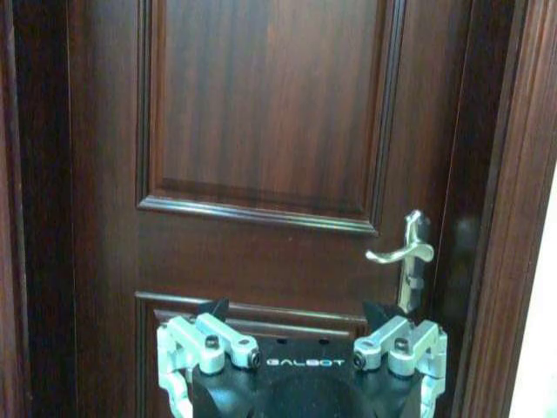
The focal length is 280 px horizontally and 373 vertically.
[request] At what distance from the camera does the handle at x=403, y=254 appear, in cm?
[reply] 48.9
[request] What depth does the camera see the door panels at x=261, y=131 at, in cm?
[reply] 51.2
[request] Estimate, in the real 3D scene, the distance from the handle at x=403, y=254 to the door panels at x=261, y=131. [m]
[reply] 0.297
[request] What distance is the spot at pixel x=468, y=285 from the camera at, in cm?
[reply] 45.4
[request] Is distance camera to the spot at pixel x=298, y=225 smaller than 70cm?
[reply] Yes
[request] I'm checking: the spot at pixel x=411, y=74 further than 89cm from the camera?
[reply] No
